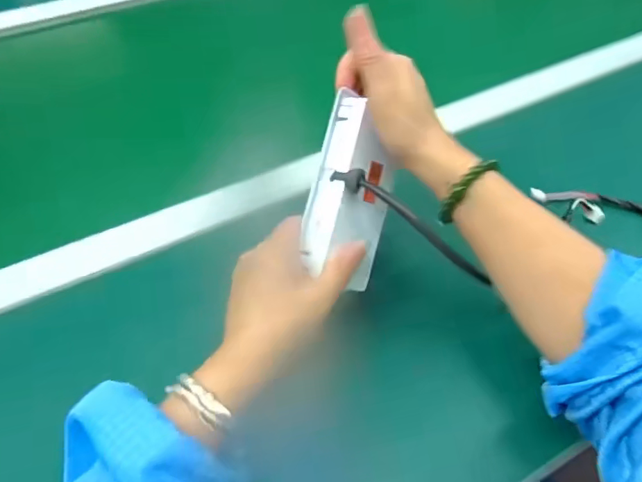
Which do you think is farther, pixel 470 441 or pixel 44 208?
pixel 44 208

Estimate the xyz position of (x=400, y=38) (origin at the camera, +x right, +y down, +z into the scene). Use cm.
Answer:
(16.1, -40.4, 94.7)

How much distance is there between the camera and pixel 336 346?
35.3cm

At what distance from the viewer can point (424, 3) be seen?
89.0 centimetres

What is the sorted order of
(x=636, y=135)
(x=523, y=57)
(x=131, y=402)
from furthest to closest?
(x=523, y=57), (x=636, y=135), (x=131, y=402)

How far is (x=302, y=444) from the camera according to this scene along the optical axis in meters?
0.335

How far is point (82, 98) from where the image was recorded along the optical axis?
0.917 m

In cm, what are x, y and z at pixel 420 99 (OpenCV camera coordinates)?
(7.0, -9.8, 32.8)

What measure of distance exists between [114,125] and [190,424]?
0.791 meters

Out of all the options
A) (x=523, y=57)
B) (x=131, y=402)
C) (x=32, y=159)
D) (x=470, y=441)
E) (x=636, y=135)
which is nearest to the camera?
(x=131, y=402)

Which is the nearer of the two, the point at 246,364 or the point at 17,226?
the point at 246,364

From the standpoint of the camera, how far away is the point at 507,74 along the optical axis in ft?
2.794

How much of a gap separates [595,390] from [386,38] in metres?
0.853

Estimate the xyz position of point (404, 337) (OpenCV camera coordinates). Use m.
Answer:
(0.062, 0.067, 0.348)

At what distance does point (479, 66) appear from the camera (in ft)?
2.905

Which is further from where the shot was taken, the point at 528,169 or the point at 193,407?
the point at 528,169

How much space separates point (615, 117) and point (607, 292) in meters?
0.550

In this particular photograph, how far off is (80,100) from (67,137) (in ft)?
0.219

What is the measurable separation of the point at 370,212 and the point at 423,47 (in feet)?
2.317

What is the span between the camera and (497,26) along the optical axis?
83.2 cm

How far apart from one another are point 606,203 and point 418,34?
63.0 centimetres

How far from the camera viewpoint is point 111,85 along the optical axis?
3.030ft

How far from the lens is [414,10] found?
90.6 centimetres
